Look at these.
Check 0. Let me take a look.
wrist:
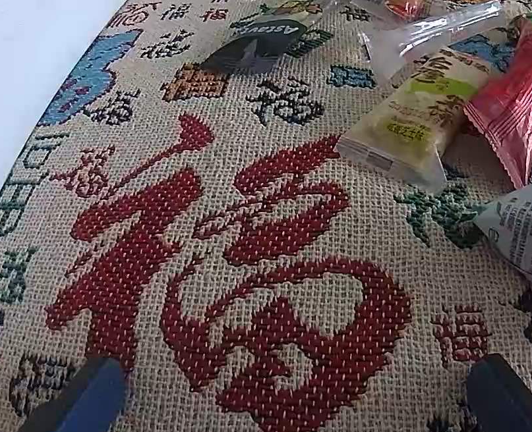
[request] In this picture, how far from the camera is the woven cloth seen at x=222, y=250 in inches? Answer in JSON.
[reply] {"estimate_in": 5.3}
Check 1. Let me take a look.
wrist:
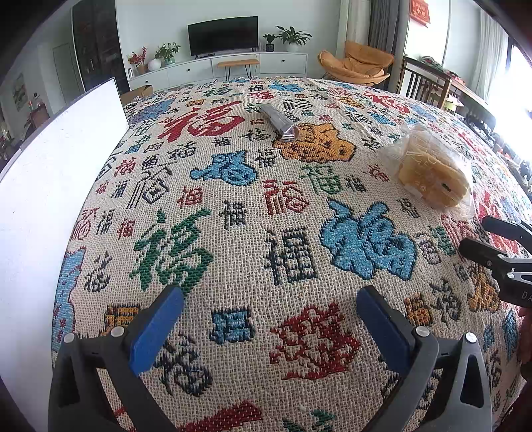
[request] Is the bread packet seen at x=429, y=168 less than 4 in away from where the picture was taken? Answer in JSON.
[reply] {"estimate": false}
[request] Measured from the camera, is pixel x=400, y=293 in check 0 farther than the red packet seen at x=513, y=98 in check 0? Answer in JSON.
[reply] {"estimate": false}
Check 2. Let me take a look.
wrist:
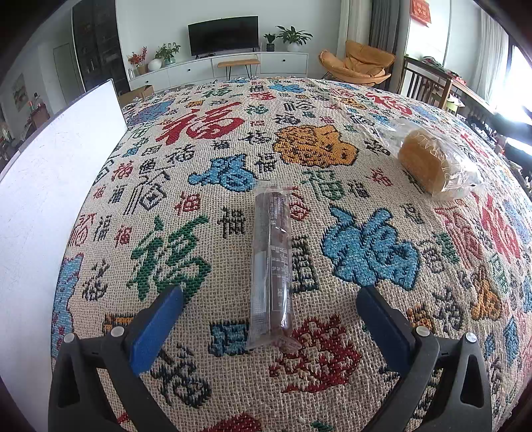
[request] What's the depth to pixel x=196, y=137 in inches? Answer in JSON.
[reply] {"estimate_in": 8.6}
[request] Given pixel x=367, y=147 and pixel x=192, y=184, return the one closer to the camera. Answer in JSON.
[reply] {"estimate": "pixel x=192, y=184"}
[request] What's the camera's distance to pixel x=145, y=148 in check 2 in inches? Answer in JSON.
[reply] {"estimate_in": 8.3}
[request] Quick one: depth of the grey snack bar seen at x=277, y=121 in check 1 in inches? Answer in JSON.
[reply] {"estimate_in": 8.2}
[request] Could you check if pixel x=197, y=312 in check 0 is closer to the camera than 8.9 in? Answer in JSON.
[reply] {"estimate": true}
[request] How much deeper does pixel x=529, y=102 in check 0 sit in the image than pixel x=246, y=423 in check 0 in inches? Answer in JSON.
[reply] {"estimate_in": 1.7}
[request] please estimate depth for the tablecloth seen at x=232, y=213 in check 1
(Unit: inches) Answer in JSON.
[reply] {"estimate_in": 5.7}
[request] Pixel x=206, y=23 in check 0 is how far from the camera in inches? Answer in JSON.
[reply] {"estimate_in": 9.5}
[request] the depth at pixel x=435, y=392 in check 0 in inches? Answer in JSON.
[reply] {"estimate_in": 4.0}
